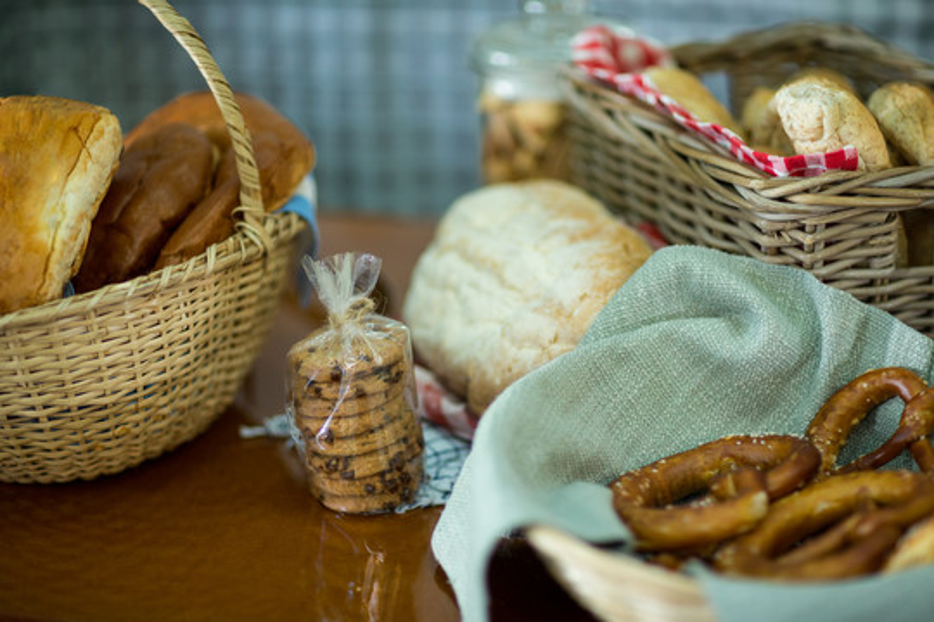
Say the depth of the round crusty loaf at column 514, row 282. Give it in cm. Just the number.
96.2
Can u tell how long the clear plastic bag at column 357, row 396 is
Give it in cm. Just the number.
15.9
Can you tell how far the dark brown bread roll at column 146, row 204 is from the camera (cm)? Just the number.
90.2
I'm curious how wide the clear plastic bag at column 357, row 396 is. Give it in cm. Just the number.
7.7
